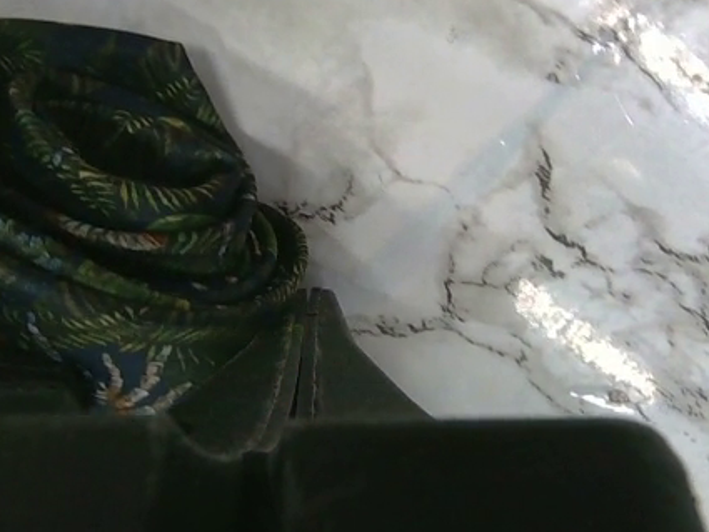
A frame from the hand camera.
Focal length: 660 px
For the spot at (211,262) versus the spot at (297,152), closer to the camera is the spot at (211,262).
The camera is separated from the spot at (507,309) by 151 mm.
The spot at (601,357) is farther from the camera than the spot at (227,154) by 32 mm.
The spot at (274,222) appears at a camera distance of 142 mm.
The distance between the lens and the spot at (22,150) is 98 mm.
